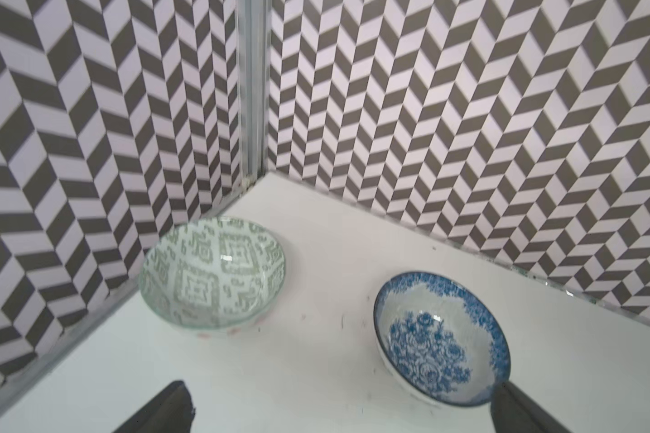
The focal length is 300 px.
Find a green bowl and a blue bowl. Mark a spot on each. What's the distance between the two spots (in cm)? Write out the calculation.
Green bowl: at (212, 273), depth ≈ 34.5 cm
Blue bowl: at (443, 340), depth ≈ 32.5 cm
Offset in the image plane ≈ 26.0 cm
Depth offset = 34.5 − 32.5 = 2.0 cm
Distance = √(offset in the image plane² + depth offset²) = √(26.0² + 2.0²) = 26.1 cm
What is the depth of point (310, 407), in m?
0.264
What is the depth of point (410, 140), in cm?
43.9
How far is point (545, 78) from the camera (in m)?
0.344
